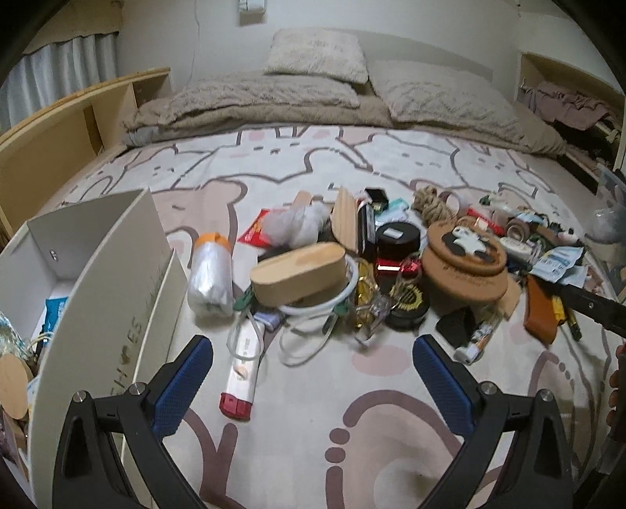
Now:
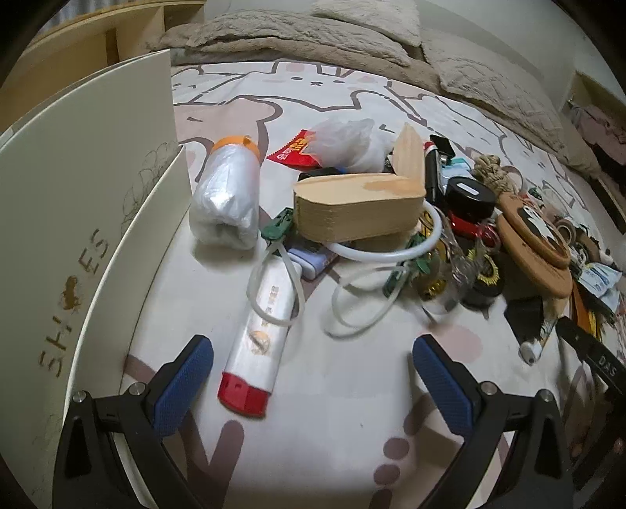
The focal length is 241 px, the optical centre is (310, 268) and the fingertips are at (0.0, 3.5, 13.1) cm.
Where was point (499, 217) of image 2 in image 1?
[424, 249]
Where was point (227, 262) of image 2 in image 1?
[216, 326]
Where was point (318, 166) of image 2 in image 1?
[271, 246]
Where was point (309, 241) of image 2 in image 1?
[267, 306]
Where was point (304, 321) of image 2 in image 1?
[268, 358]
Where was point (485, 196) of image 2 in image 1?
[408, 235]
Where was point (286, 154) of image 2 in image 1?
[251, 235]
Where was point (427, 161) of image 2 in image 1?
[359, 216]
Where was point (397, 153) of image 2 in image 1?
[335, 216]
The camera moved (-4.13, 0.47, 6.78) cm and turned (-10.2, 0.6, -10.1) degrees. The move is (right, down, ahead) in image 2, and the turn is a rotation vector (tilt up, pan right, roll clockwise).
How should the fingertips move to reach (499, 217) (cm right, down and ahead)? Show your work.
In image 1: (424, 249)
Lens distortion: too large to triangulate
Depth: about 15.1 cm
Right of the camera: about 15.7 cm
Down from the camera: about -4.2 cm
Offset = (right, down, depth) - fingertips = (15.7, -4.2, 15.1) - (0.0, 3.5, 13.1) = (15.7, -7.7, 2.0) cm
Is that point where the fingertips would close? no
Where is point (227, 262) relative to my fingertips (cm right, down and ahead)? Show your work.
In image 1: (216, 326)
Lens distortion: too large to triangulate
Depth: about 13.8 cm
Right of the camera: about -5.0 cm
Down from the camera: about -0.3 cm
Offset = (right, down, depth) - fingertips = (-5.0, -0.3, 13.8) - (0.0, 3.5, 13.1) = (-5.0, -3.8, 0.7) cm
Is that point where the fingertips would close? no
